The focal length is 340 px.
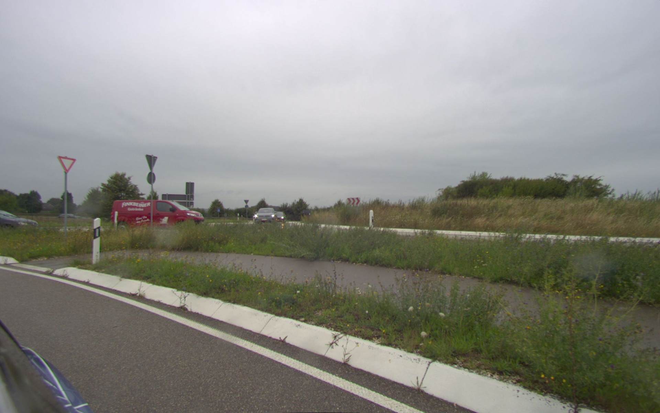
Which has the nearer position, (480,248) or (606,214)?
(480,248)

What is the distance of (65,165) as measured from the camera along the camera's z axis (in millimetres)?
11569

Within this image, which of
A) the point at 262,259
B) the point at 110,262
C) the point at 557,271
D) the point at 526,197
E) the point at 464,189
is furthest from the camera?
the point at 464,189

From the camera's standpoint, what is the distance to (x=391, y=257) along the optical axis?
772 cm

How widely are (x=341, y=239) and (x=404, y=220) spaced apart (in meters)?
13.6

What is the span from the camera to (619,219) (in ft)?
57.4

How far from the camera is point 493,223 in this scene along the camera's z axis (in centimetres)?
1907

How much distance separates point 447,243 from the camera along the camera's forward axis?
8.36 meters

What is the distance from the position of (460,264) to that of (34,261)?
11.6 metres

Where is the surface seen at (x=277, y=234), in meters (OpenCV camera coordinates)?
(-1.66, 1.00, 12.08)

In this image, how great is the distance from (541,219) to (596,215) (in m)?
2.58

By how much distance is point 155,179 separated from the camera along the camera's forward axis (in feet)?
55.2

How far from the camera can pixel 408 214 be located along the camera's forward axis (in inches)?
920

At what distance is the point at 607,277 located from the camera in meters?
5.08

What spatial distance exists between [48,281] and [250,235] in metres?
5.49

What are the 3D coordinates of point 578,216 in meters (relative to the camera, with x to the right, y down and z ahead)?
(14.06, 0.61, 19.00)

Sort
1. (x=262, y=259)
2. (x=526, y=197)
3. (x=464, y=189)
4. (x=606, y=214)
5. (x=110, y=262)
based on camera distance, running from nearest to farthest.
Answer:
1. (x=110, y=262)
2. (x=262, y=259)
3. (x=606, y=214)
4. (x=526, y=197)
5. (x=464, y=189)

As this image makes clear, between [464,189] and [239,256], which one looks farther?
[464,189]

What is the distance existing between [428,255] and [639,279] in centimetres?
328

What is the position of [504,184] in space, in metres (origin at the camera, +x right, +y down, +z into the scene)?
(17.47, -1.96, 33.33)

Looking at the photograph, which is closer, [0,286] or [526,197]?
[0,286]

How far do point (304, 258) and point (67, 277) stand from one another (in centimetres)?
529

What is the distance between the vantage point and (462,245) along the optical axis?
7341 millimetres
